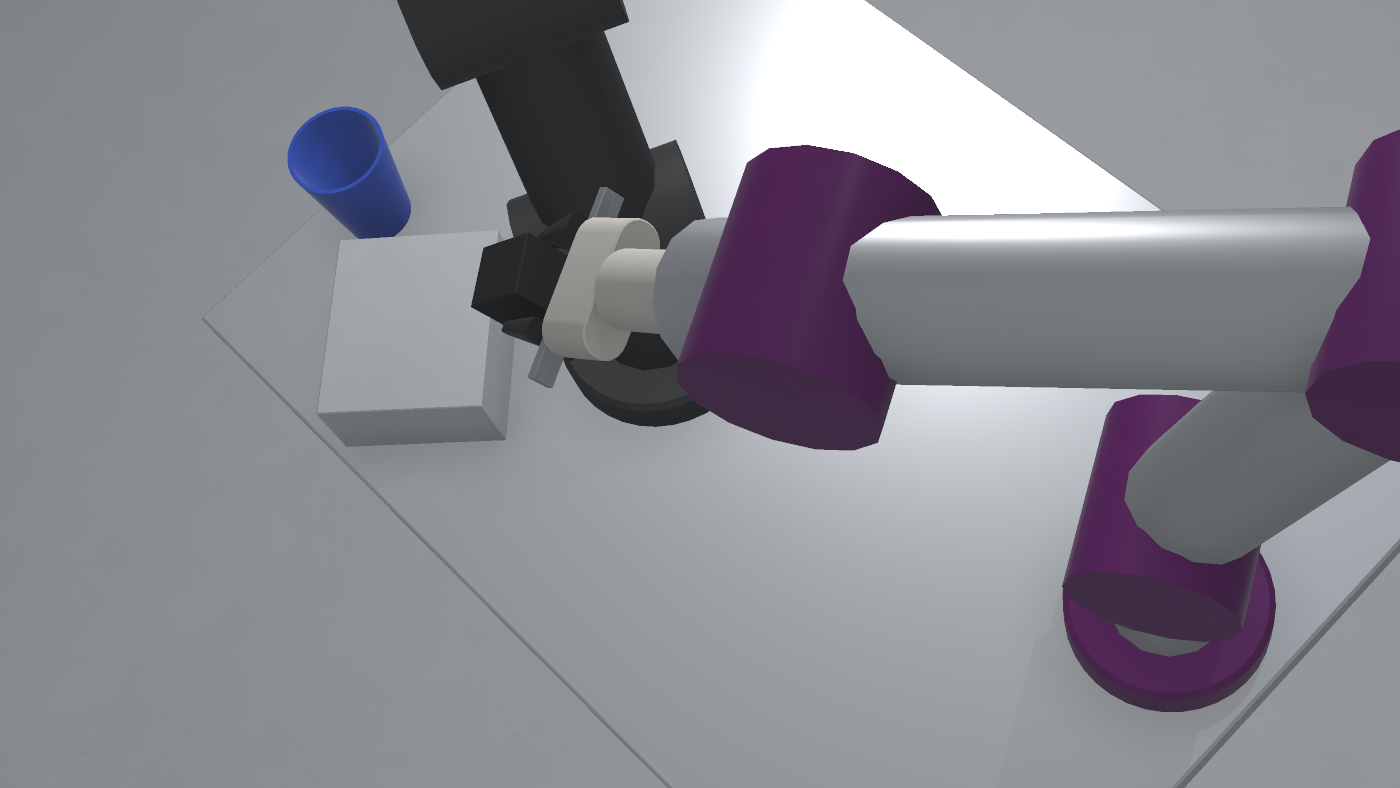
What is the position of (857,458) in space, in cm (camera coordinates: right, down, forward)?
(10.9, 4.4, 134.7)

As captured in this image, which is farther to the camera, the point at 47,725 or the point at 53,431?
the point at 53,431

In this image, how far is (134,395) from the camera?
2.24 meters

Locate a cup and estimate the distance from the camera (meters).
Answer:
(343,160), 1.485 meters

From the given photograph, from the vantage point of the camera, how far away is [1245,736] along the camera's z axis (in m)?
1.84

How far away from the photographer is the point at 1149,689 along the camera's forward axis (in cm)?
120.7

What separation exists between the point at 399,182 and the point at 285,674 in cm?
77.6

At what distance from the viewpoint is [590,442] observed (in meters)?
1.39

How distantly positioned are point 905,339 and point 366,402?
1.994 feet

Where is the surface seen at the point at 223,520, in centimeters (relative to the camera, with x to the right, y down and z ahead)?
(-52.5, 13.9, 215.3)

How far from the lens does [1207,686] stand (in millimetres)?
1201

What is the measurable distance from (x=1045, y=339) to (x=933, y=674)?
489 millimetres

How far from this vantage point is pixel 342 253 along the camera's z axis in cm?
142.8

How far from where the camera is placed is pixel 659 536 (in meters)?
1.35

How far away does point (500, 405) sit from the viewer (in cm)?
139.7

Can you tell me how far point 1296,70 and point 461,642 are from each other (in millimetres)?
1088

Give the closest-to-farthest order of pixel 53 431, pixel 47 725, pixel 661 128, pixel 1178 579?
pixel 1178 579 → pixel 661 128 → pixel 47 725 → pixel 53 431

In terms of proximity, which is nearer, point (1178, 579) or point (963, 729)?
point (1178, 579)
